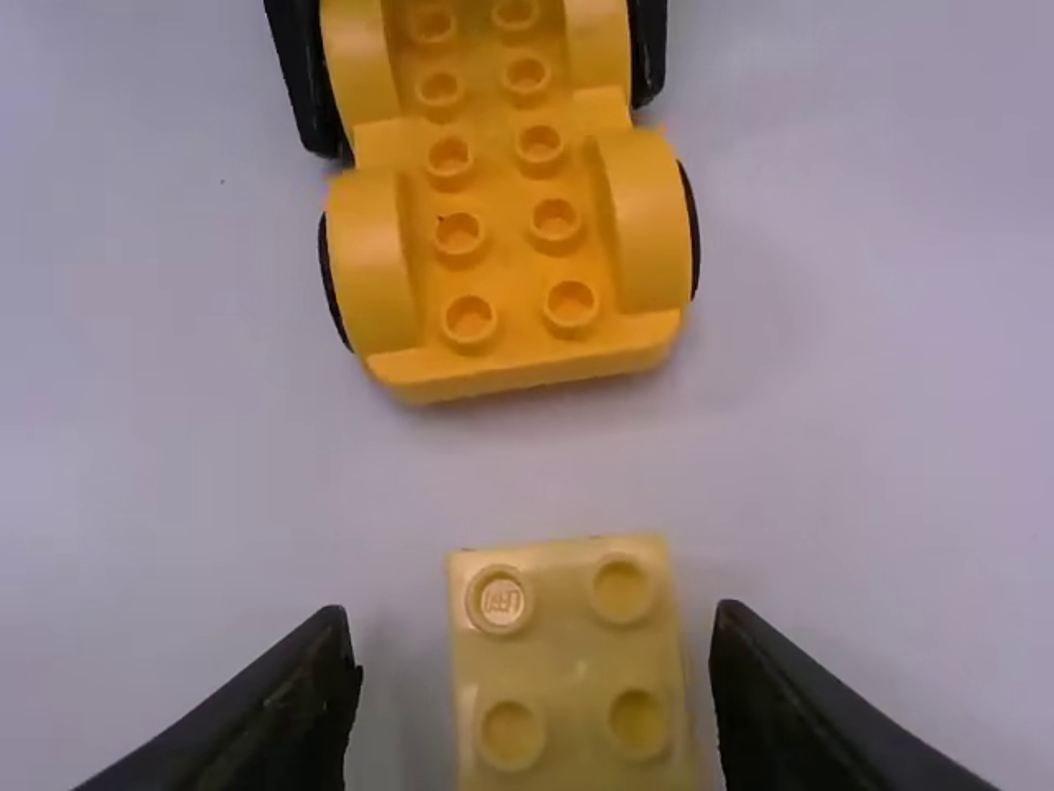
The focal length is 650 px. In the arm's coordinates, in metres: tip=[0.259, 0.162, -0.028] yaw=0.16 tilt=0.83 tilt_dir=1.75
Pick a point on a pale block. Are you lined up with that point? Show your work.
Pale block: at (564, 635)
Where the gripper would land if lowered straight down: (533, 640)
Gap right in the image ≈ 0.004 m
Gap up in the image ≈ 0.001 m
Image right, in the arm's axes = (cos(yaw), sin(yaw)) = (cos(0.16), sin(0.16)) = (0.987, 0.159)
Image up, in the arm's axes = (-sin(yaw), cos(yaw)) = (-0.159, 0.987)
Move = gap right * image right + gap up * image up = 0.004 * (0.987, 0.159) + 0.001 * (-0.159, 0.987) = (0.004, 0.002) m
New position = tip + move = (0.259, 0.162) + (0.004, 0.002) = (0.263, 0.164) m
Length of the move = sqrt(0.004^2 + 0.002^2) = 0.004 m
Lined up (within 0.02 m)? 0.004 < 0.02, so yes
